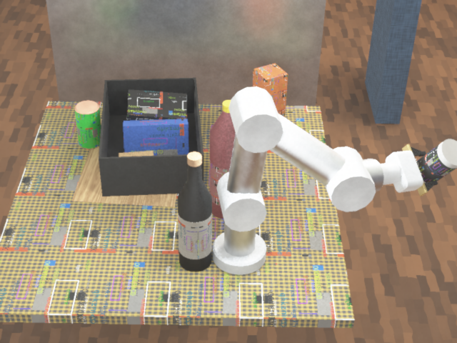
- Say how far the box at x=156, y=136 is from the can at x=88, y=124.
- 0.19 meters
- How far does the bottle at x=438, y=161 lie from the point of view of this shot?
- 1.71 meters
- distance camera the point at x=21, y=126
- 3.51 meters
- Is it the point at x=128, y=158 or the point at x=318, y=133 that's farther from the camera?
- the point at x=318, y=133
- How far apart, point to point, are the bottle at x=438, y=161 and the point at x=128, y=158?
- 0.74 meters
